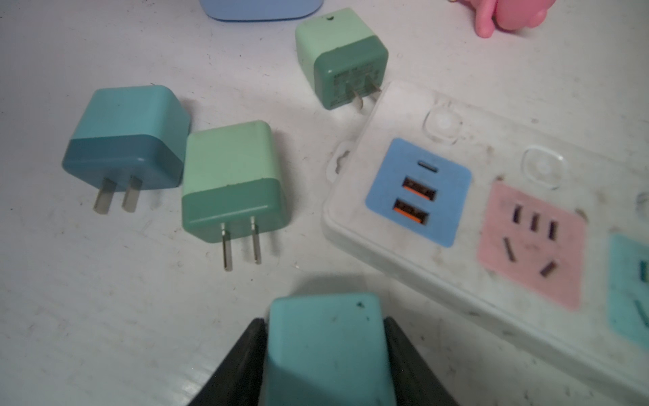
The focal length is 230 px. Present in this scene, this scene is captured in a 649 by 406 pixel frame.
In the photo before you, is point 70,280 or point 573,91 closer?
point 70,280

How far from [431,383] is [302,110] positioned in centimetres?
13.4

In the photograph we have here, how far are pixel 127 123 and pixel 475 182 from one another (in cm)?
15.5

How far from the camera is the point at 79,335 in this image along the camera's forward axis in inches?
3.89

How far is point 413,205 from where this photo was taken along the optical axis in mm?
87

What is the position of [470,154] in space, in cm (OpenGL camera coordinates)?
(6.1, 1.8, -9.4)

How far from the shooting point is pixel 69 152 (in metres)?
0.10

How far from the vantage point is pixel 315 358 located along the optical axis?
72 mm

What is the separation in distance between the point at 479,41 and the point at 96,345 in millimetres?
275

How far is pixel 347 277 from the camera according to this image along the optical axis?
0.349ft

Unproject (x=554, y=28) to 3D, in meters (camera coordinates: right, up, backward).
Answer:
(0.171, 0.118, -0.168)

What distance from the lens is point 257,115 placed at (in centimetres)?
14.1

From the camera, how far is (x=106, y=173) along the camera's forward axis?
0.11 metres

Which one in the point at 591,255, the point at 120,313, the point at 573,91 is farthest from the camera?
the point at 573,91

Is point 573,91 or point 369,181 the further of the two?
point 573,91

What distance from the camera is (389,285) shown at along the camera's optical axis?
10.5 cm

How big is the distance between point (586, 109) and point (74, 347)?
0.30m
